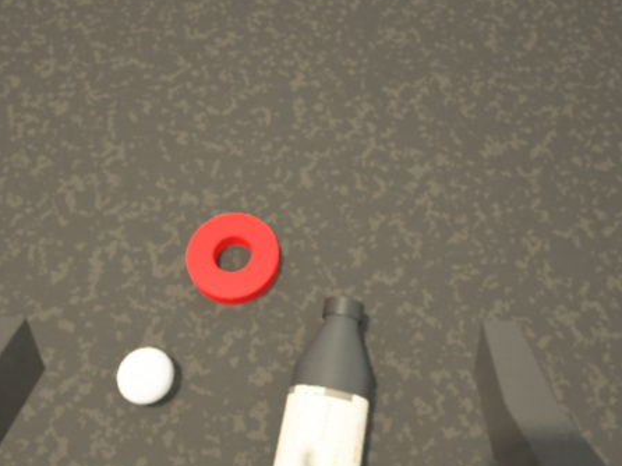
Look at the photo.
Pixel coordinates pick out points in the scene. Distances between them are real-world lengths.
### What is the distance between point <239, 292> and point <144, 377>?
0.090 meters

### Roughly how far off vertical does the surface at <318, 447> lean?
87 deg

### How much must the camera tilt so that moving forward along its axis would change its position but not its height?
66 deg

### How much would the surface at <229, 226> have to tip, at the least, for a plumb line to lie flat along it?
90 deg

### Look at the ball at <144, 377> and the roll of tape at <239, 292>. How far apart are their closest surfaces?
0.054 meters

